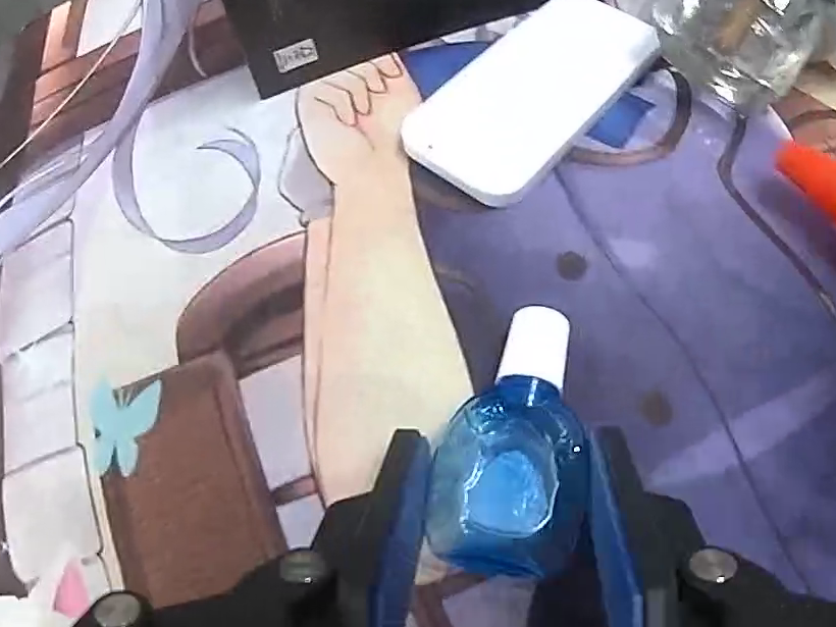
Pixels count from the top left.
Can you estimate how wide the small blue plastic bottle actually is in cm?
2.6
How far into the scene is the small blue plastic bottle, counting from the camera in cm?
10.6
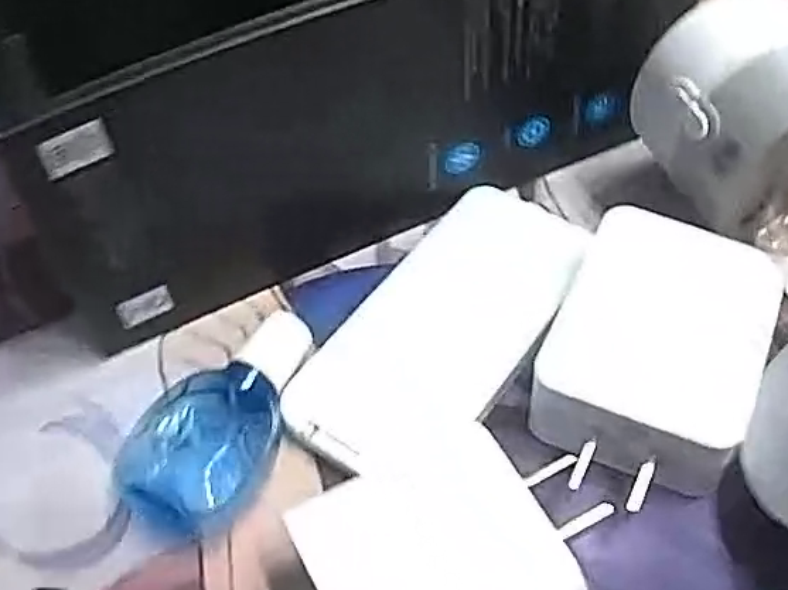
Can you estimate how wide the small white charger seen at (654, 351) actually is in cm?
4.5
How far into the scene is the small white charger seen at (654, 351), counting from the camera in cm?
17.3
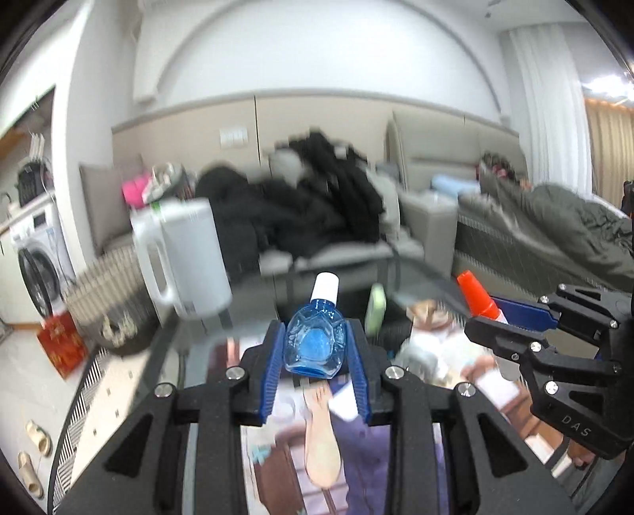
Can you estimate how wide the small blue bottle actually is in cm?
2.6
How far into the scene is the white kettle, counting from the camera in cm?
39.9
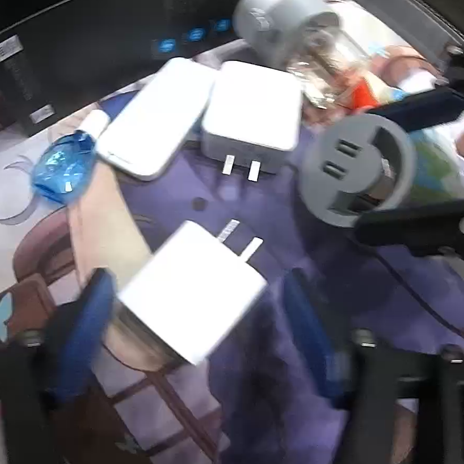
How far into the scene is the small white charger seen at (254, 111), counting from the camera in cm?
15.3
